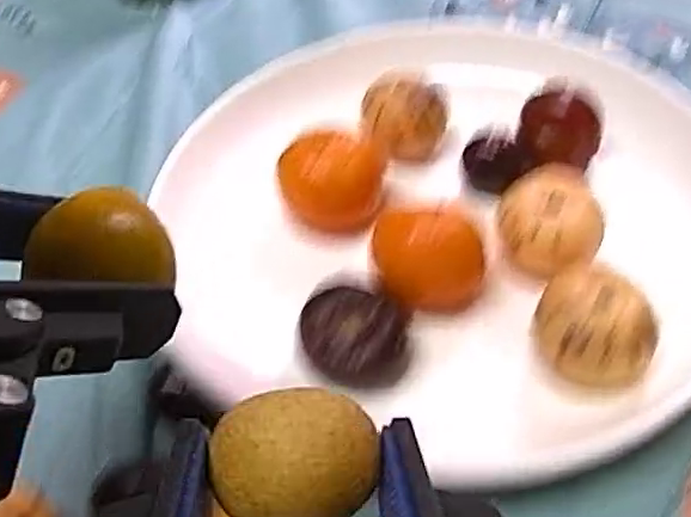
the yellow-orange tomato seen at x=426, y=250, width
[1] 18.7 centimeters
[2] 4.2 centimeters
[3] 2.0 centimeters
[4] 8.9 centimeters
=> [2]
